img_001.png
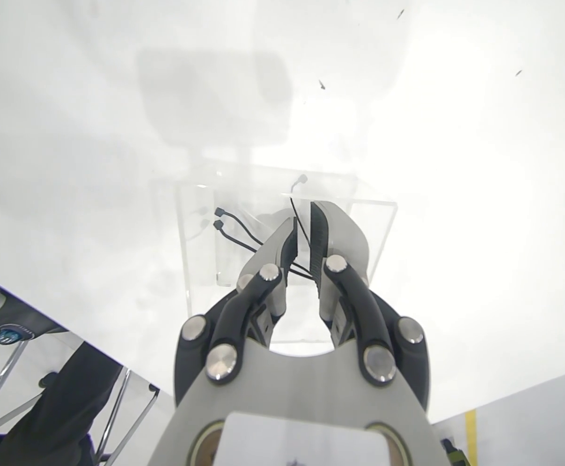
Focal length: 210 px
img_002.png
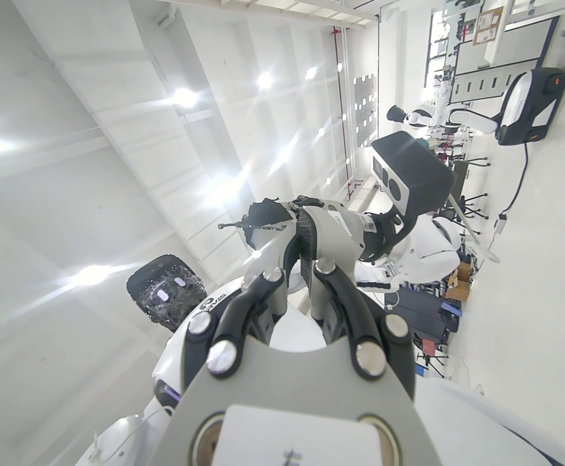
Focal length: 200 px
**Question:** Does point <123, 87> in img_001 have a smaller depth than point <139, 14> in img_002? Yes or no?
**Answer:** Yes.

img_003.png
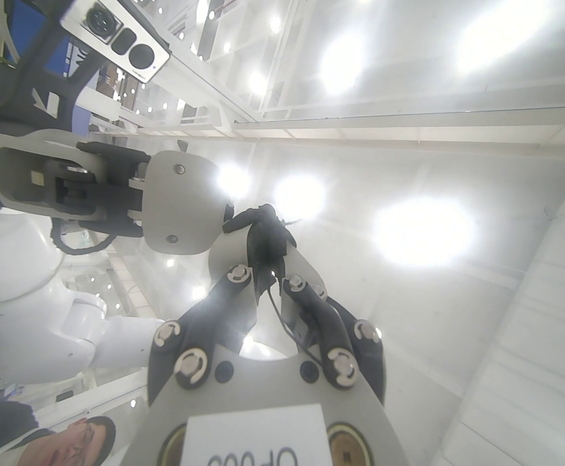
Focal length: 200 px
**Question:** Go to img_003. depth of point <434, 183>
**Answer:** 387.1cm.

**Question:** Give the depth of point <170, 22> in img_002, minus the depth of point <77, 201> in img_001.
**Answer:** 368.6cm.

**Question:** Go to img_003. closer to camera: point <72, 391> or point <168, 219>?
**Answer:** Point <168, 219>.

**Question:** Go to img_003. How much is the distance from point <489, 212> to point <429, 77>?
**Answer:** 267.0cm.

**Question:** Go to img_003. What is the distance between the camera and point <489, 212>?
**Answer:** 364.9cm.

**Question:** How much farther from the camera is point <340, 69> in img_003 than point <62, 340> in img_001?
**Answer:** 284.7cm.

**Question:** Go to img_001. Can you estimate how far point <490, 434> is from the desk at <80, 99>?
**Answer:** 338.8cm.

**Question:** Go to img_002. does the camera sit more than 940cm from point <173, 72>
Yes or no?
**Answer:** No.

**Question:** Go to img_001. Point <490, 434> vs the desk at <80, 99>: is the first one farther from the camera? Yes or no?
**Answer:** Yes.

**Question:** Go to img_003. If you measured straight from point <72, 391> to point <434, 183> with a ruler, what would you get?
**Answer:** 848.4cm.

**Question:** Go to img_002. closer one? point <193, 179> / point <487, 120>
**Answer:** Point <487, 120>.

